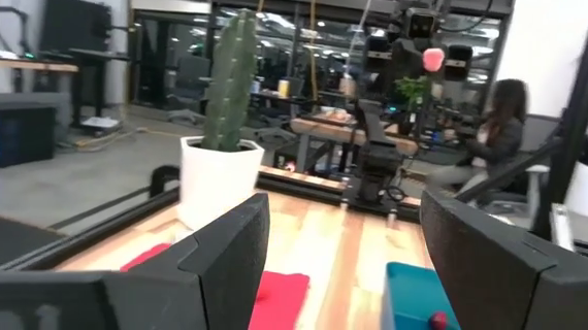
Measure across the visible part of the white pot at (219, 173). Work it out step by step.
Real size ≈ 12.2 cm
Edges: (181, 182), (255, 186)
Size in pixels = √((255 − 181)² + (186 − 182)²) = 74 px
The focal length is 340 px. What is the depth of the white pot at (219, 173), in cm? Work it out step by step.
Distance from the camera = focal length × real size ÷ size in pixels = 340 × 12.2 ÷ 74 = 56.1 cm
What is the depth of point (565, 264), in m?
0.06
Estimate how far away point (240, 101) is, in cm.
55.9
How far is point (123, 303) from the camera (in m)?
0.04
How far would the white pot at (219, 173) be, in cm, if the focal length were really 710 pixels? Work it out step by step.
Distance from the camera = focal length × real size ÷ size in pixels = 710 × 12.2 ÷ 74 = 117.1 cm
